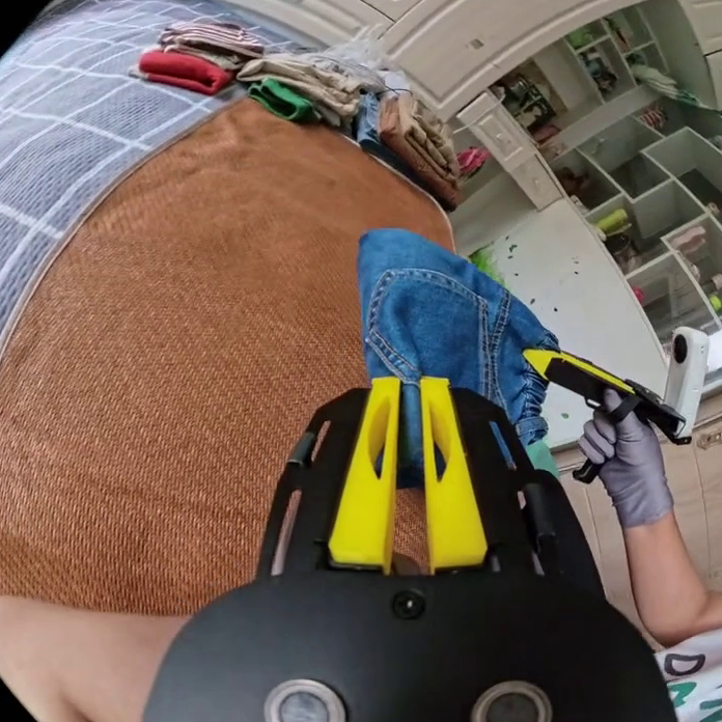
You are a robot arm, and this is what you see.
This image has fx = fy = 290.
1. What distance is the spot at 357,427 from the camera at? Give it in m. Return JSON.
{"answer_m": 0.095}
2. How far off is the spot at 601,162 from the spot at 168,357? Give it in m. Return JSON.
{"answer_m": 3.062}
3. Report the point-to-point distance between the spot at 530,275 and the spot at 618,275. Give it in m. Return JSON.
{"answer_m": 0.603}
4. Relative to the camera, is the spot at 601,162 nearer than the spot at 168,357? Return JSON.
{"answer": false}
5. I'd like the distance from the camera to the spot at 530,275. Give it in m. Return JSON.
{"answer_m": 1.688}
6. The spot at 210,211 or the spot at 618,275, which one's closer? Return JSON.
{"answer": "spot at 210,211"}
7. What's the as-the-crow-flies distance from the spot at 357,427 to the spot at 210,211? Give it in m. Return JSON.
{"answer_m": 0.417}
